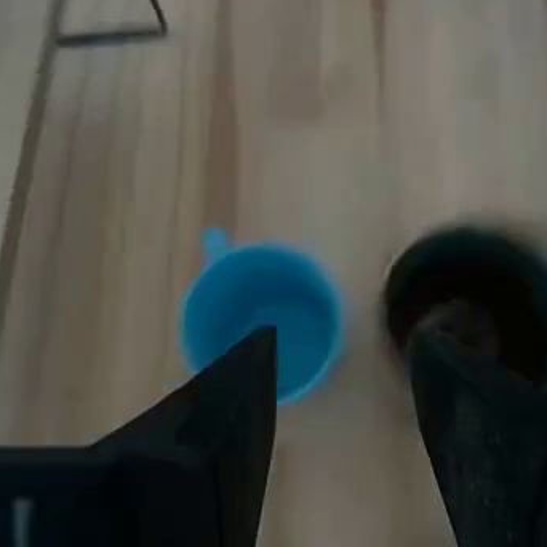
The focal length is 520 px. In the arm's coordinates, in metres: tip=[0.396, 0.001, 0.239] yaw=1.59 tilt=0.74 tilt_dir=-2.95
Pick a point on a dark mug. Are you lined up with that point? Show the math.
Dark mug: at (485, 298)
Going straight down, the gripper lands at: (382, 431)
Gap right in the picture ≈ 0.068 m
Gap up in the picture ≈ 0.076 m
Picture right, in the arm's axes = (cos(yaw), sin(yaw)) = (cos(1.59), sin(1.59)) = (-0.019, 1.000)
Picture up, in the arm's axes = (-sin(yaw), cos(yaw)) = (-1.000, -0.019)
Move = gap right * picture right + gap up * picture up = 0.068 * (-0.019, 1.000) + 0.076 * (-1.000, -0.019) = (-0.077, 0.067) m
Goal = tip + move = (0.396, 0.001) + (-0.077, 0.067) = (0.319, 0.068) m
Distance to move = sqrt((-0.077)^2 + 0.067^2) = 0.102 m
Lined up (within 0.02 m)? 0.102 >= 0.02, so no
